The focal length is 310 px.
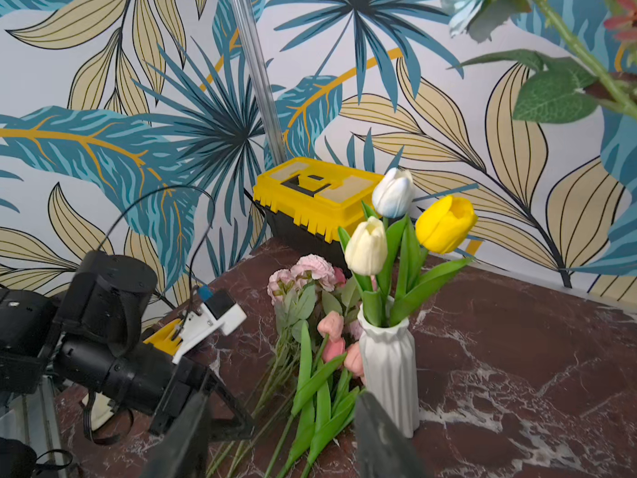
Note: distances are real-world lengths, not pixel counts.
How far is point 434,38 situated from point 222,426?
0.614 metres

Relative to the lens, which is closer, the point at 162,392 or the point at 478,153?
the point at 162,392

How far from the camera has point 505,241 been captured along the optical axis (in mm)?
628

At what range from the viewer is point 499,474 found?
0.378 metres

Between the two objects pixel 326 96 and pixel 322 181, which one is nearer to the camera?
pixel 322 181

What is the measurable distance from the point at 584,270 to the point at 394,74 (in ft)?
1.481

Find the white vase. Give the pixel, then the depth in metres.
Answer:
(387, 371), 0.349 metres

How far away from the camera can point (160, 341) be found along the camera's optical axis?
0.597 m

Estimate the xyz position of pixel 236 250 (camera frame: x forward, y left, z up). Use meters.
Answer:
(0.888, 0.248, -0.030)

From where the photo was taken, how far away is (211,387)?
0.300 metres

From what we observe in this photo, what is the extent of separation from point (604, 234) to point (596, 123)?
16.1 cm

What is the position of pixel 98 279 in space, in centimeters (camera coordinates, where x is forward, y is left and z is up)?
(25.0, 19.6, -3.3)

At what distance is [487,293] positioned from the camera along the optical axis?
58.9cm

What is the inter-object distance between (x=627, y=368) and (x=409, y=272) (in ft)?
1.200

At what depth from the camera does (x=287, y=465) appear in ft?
1.294

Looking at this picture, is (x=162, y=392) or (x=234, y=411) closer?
(x=162, y=392)

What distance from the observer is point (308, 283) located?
55.0cm

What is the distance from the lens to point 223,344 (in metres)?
0.593
